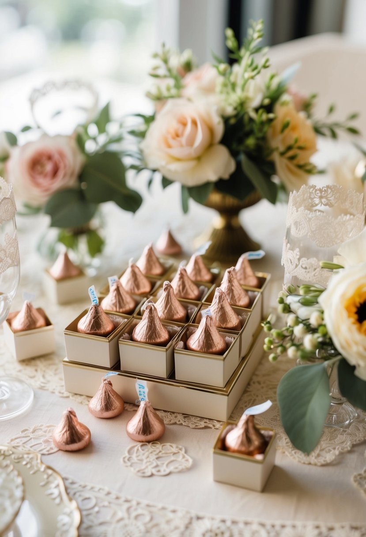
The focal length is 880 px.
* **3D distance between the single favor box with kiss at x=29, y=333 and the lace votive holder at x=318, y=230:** 20.7 centimeters.
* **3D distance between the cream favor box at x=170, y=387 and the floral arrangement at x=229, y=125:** 23.3 centimeters.
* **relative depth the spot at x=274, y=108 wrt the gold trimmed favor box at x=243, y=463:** 18.8 centimeters.
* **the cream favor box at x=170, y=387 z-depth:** 54.5 centimeters.
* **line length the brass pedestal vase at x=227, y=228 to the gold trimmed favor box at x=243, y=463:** 28.1 centimeters.
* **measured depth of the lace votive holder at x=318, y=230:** 54.6 centimeters.
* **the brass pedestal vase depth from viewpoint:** 73.3 centimeters.
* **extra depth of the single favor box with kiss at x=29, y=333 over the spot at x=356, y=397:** 11.8 centimeters.
